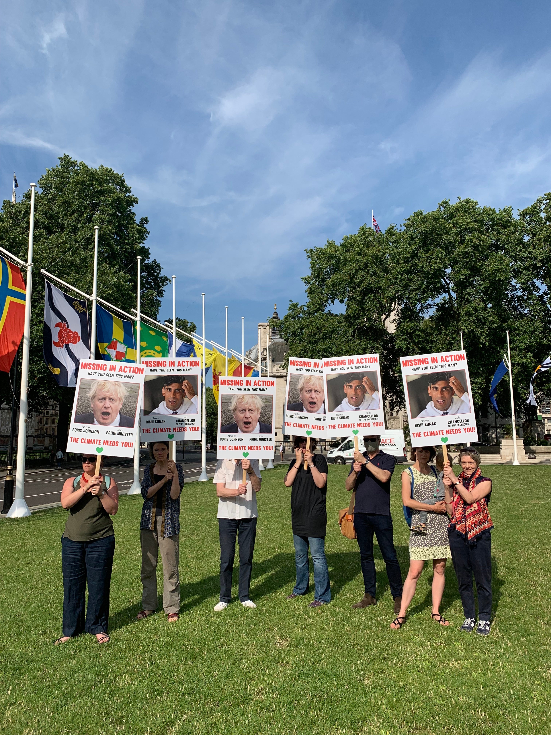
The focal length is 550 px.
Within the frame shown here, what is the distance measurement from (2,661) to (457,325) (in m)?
39.1

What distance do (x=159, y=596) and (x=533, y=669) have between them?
4.59m

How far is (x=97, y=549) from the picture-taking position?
19.2 feet

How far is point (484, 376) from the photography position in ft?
134

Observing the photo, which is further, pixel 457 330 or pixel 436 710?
pixel 457 330

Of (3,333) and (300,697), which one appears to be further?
(3,333)

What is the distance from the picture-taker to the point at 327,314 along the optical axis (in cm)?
4612

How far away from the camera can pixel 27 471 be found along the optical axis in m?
37.1

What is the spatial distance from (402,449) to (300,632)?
33614 millimetres

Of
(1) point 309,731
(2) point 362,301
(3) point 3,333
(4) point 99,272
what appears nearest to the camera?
(1) point 309,731

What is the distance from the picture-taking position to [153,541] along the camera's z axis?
667 centimetres

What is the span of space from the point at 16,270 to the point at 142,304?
89.6ft

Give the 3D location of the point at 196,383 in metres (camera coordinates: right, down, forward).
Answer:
(-1.05, 0.21, 7.29)

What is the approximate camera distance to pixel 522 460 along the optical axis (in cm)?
3838

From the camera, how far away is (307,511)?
714 cm

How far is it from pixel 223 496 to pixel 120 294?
106 feet

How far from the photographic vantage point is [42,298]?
1305 inches

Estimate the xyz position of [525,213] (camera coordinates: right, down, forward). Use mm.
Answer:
(19316, -11888, 42375)

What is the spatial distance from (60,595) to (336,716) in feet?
16.0

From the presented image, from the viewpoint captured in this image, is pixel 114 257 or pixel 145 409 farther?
pixel 114 257

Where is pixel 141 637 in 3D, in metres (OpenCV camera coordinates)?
(-1.43, 2.89, 5.85)

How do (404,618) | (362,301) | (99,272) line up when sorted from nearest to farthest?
(404,618), (99,272), (362,301)

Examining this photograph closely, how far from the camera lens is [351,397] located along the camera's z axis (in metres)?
7.32
